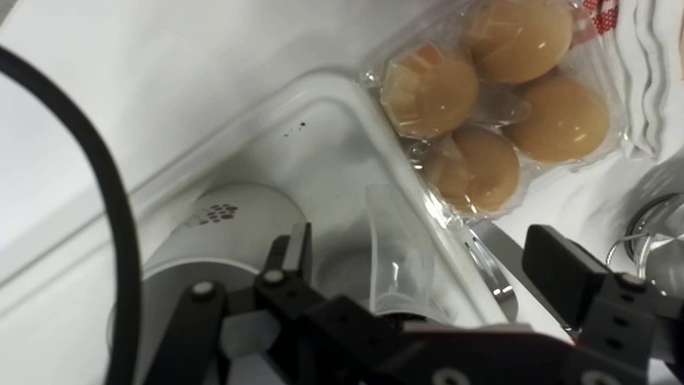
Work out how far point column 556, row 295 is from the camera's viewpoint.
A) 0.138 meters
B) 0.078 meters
A

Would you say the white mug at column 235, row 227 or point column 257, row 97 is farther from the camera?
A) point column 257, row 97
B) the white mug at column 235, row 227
A

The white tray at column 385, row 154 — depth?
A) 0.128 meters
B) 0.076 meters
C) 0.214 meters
C

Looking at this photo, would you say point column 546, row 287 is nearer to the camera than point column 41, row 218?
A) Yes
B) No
A

